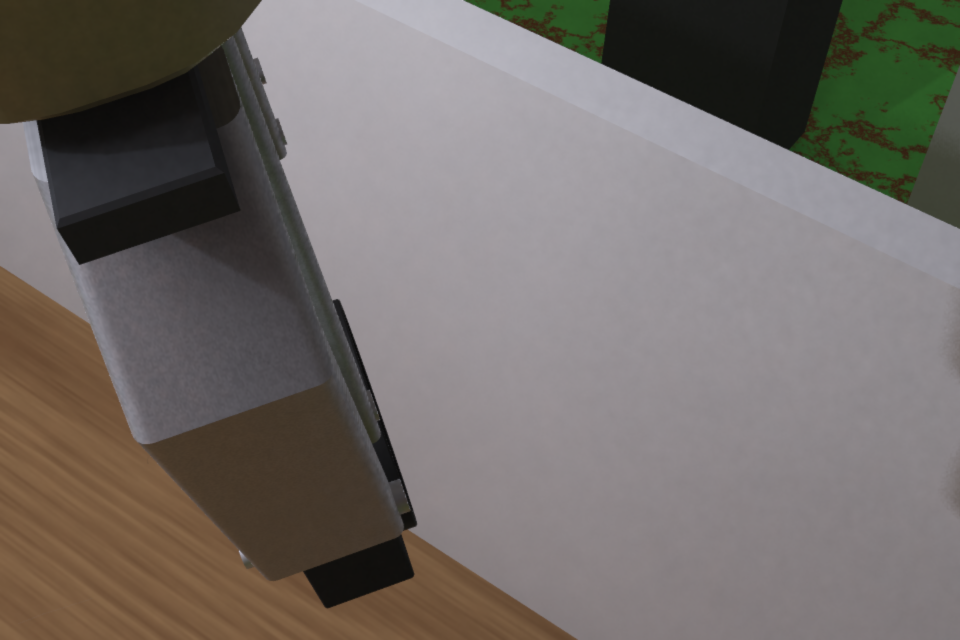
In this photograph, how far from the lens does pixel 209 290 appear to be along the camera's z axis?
12.4cm

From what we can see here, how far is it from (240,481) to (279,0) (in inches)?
11.83

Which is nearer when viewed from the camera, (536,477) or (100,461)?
(536,477)

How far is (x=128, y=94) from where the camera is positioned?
116 mm

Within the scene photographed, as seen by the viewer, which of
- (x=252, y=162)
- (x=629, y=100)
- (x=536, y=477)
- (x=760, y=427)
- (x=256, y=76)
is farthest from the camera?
(x=536, y=477)

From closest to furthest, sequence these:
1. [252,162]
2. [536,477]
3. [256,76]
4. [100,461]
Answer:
[252,162]
[256,76]
[536,477]
[100,461]

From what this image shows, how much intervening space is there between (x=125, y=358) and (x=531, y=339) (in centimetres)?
32.4

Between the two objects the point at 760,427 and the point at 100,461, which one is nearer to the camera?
the point at 760,427

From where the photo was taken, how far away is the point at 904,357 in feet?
1.16

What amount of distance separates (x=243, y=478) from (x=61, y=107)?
4.7cm

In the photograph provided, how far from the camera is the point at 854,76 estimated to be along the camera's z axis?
1.93 meters

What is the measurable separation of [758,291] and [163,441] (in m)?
0.27

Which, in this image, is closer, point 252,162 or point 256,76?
point 252,162

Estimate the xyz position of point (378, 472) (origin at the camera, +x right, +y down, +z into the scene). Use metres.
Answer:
(-0.012, 0.018, 0.158)

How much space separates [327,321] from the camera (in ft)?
0.55

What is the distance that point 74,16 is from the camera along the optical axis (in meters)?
0.10

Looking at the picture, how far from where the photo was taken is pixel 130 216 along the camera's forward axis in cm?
11.2

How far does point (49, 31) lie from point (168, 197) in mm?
16

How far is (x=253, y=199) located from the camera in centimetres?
12.4

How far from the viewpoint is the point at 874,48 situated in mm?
1979

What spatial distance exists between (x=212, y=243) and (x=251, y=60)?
0.09 m

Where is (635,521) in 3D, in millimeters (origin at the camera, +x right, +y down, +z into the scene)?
(54, 70, 472)

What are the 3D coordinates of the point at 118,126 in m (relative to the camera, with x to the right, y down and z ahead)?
(-0.031, -0.016, 0.116)
